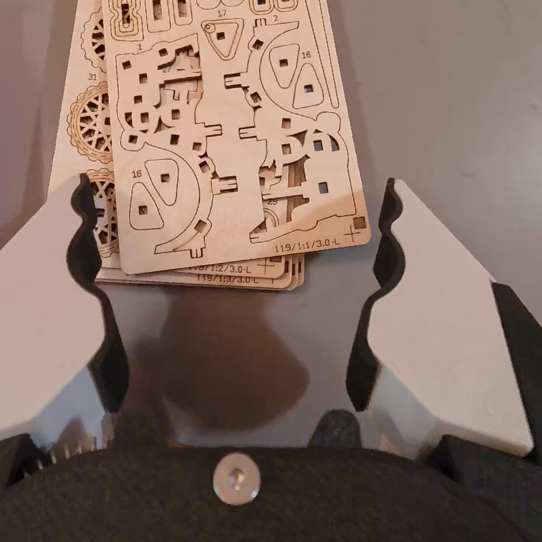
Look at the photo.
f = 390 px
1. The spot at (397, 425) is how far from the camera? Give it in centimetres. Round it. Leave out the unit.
8
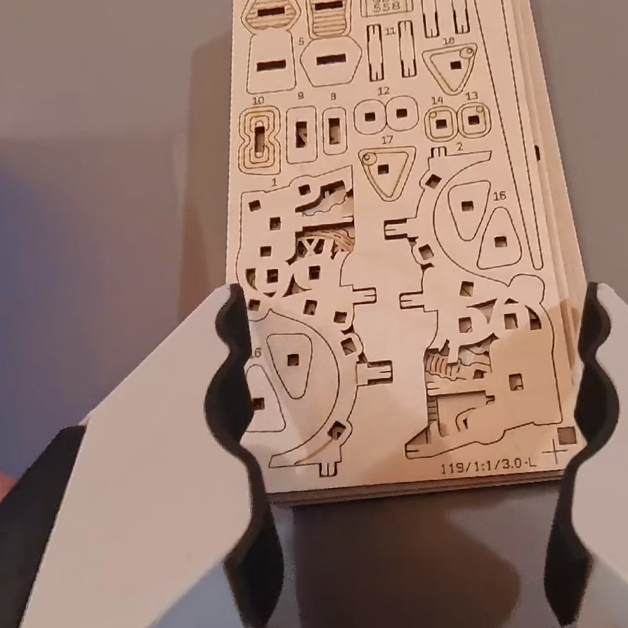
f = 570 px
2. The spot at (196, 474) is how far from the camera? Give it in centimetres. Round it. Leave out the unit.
8
